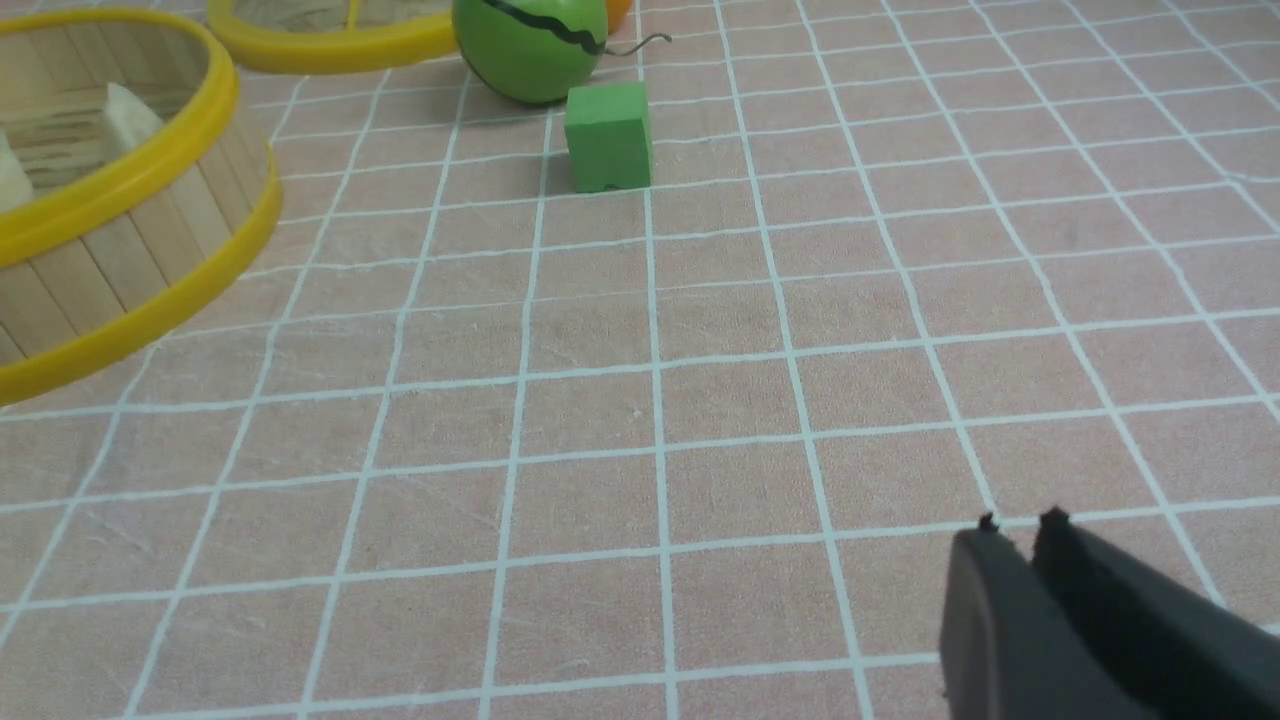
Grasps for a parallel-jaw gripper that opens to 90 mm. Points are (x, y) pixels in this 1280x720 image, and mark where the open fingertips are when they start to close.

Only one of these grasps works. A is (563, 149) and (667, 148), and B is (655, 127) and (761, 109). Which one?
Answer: A

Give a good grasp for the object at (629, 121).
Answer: [[552, 160], [676, 149]]

